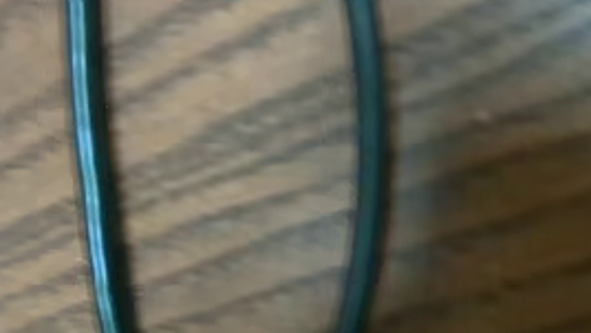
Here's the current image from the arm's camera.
Operator: Does the spot at <431, 117> sit beyond the 200 mm mark from the camera? Return JSON.
Robot: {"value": false}
Operator: Work out how far the spot at <479, 133> is from the camera's viewpoint. Answer in millimeters. No need to be exact. Return JSON.
Robot: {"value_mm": 93}
Operator: Checking: how far is the spot at <345, 98> from the spot at <289, 49>? Answer in millimeters. No need to be exact. Return JSON.
Robot: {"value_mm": 10}
Operator: What is the true 3D distance from the spot at <347, 215> to the spot at <431, 117>? Answer in millimeters. No need to be exact. Return JSON.
Robot: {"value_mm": 18}
